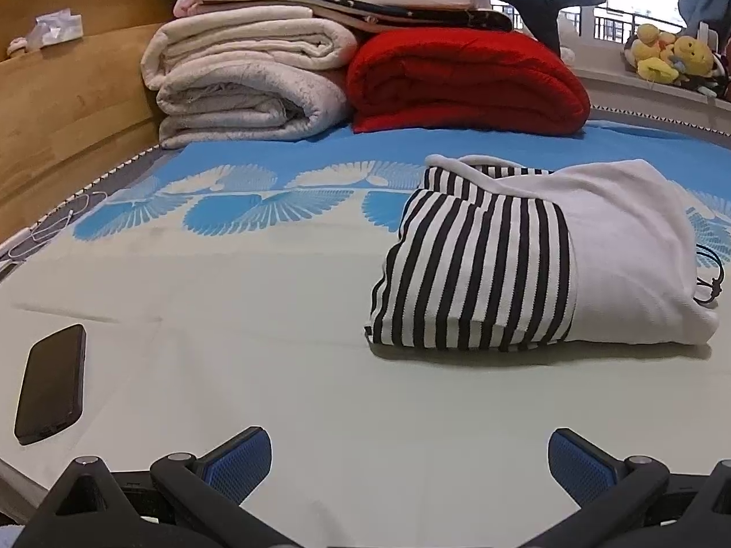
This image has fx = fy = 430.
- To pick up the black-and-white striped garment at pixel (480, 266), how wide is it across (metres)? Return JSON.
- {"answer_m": 0.146}
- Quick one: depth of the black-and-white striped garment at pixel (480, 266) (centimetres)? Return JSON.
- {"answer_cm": 31.2}
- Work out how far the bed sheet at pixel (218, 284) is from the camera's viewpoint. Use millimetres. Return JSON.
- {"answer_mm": 434}
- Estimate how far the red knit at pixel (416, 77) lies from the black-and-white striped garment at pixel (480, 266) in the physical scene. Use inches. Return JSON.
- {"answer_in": 29.8}
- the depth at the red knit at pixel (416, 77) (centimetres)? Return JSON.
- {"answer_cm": 85.7}
